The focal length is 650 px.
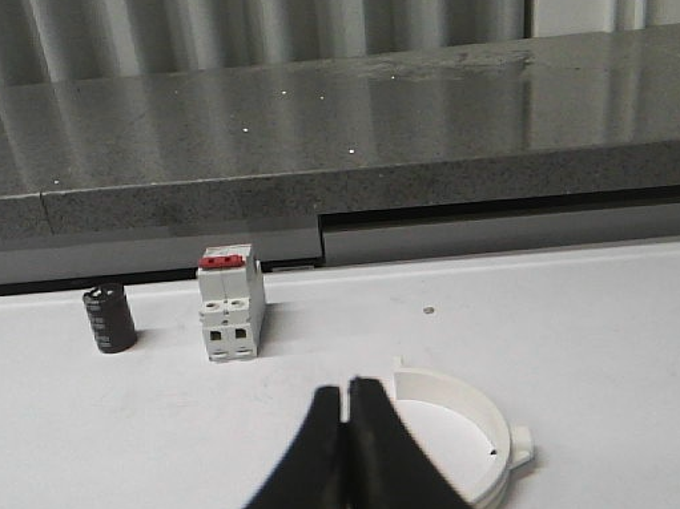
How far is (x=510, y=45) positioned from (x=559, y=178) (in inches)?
21.81

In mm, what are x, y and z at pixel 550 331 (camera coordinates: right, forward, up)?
(152, 473, -56)

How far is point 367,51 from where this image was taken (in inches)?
42.10

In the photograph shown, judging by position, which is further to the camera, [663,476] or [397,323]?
[397,323]

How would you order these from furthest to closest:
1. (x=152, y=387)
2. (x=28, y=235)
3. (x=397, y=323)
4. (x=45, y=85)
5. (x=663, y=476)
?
(x=45, y=85) → (x=28, y=235) → (x=397, y=323) → (x=152, y=387) → (x=663, y=476)

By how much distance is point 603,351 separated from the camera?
44.6 centimetres

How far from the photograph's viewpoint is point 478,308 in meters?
0.511

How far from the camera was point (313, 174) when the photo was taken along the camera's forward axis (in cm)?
55.3

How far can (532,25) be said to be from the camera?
1078mm

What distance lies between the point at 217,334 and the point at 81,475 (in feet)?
0.413

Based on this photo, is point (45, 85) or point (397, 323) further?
point (45, 85)

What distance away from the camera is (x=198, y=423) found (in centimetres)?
41.9

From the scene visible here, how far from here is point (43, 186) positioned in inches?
22.76

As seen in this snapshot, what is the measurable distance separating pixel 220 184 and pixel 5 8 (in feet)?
2.457

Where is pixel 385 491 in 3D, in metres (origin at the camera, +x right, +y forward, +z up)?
(0.005, 0.079, -0.028)

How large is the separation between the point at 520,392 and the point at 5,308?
0.446 metres

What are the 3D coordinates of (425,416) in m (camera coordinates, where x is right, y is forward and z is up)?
(0.052, 0.404, -0.100)

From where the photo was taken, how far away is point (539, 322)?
48.5cm

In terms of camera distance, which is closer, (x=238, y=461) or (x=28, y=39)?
(x=238, y=461)

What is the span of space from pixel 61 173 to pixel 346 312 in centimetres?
30.0

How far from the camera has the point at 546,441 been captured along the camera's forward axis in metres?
0.374

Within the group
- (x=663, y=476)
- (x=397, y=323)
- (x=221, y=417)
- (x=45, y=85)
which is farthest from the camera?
(x=45, y=85)

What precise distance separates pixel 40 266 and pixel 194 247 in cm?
14.2
